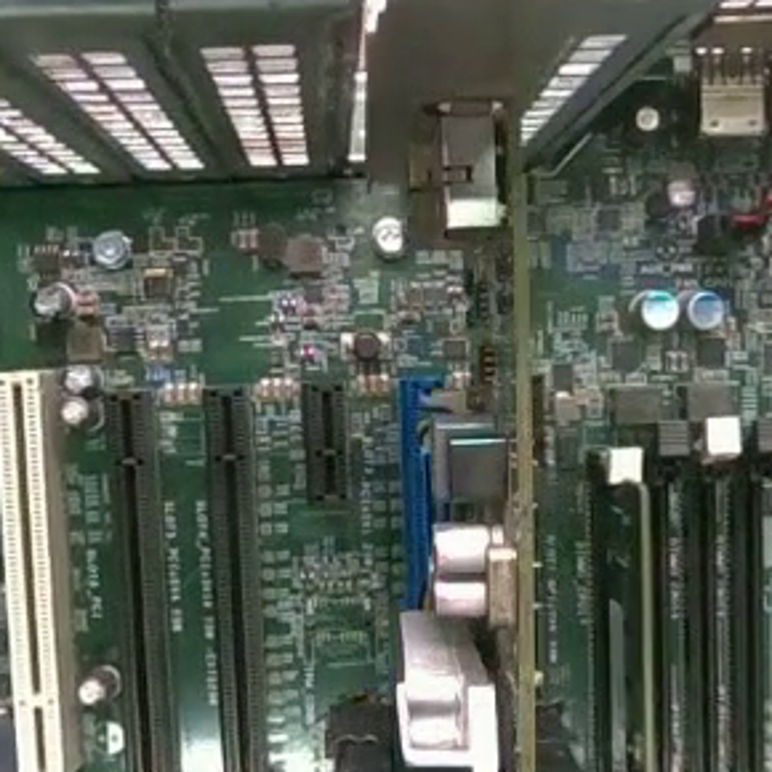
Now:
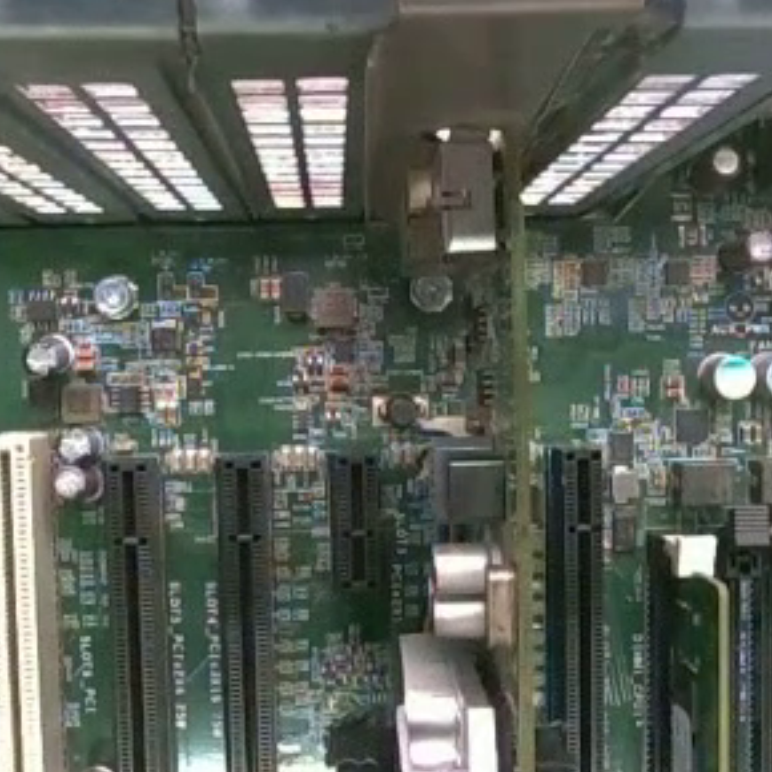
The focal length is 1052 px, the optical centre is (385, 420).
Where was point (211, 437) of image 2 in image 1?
[199, 372]
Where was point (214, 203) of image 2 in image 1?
[196, 162]
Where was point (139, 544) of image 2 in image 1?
[137, 464]
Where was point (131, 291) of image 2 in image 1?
[126, 244]
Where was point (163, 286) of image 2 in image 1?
[154, 238]
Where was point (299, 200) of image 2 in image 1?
[270, 158]
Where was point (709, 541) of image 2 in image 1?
[636, 452]
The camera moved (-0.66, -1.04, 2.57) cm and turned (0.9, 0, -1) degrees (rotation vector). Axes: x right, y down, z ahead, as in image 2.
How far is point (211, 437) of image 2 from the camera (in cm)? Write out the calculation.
In image 1: (199, 372)
Lens distortion: small
Without the rotation = (199, 372) rotated by (-0.9, 0, 1) degrees = (200, 385)
Parallax in y = 385 - 437 = -52 px
Pixels from centre = 385 - 420 = -35 px
Depth = (focal length * move down - pixels from centre * move ahead) / parallax = (1052 * (-1.04) - (-35) * 2.57) / (-52) = (-1094.08 - (-89.95)) / (-52) = -1004.13 / (-52) = 19.3 cm
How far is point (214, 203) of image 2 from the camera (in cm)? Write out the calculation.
In image 1: (196, 162)
Lens distortion: small
Without the rotation = (196, 162) rotated by (-0.9, 0, 1) degrees = (201, 176)
Parallax in y = 176 - 203 = -27 px
Pixels from centre = 176 - 420 = -244 px
Depth = (focal length * move down - pixels from centre * move ahead) / parallax = (1052 * (-1.04) - (-244) * 2.57) / (-27) = (-1094.08 - (-627.08)) / (-27) = -467 / (-27) = 17.3 cm
